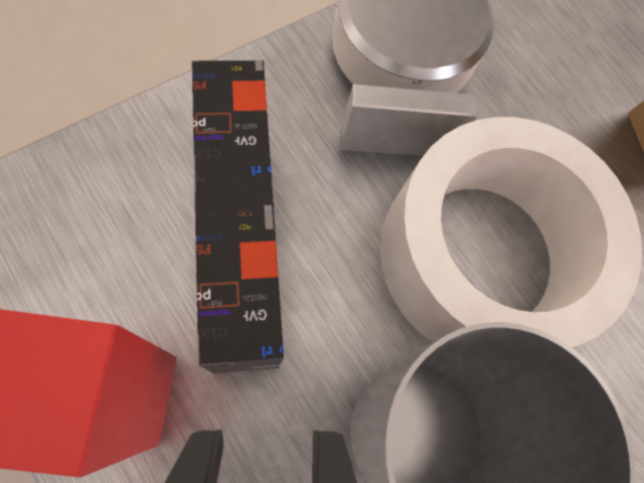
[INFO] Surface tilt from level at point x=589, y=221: 90 deg
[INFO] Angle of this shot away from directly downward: 18 deg
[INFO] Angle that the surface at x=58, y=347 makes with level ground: 0 deg
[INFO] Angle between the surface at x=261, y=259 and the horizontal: 0 deg
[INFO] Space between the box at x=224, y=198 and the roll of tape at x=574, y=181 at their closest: 5.5 cm
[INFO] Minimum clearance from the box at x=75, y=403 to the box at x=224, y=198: 1.6 cm
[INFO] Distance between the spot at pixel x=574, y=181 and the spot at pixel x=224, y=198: 16.0 cm
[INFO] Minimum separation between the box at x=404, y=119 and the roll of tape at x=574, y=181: 0.4 cm
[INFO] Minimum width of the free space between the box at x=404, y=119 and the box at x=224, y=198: 4.0 cm
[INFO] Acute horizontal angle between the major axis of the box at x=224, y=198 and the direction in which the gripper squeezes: 84 deg
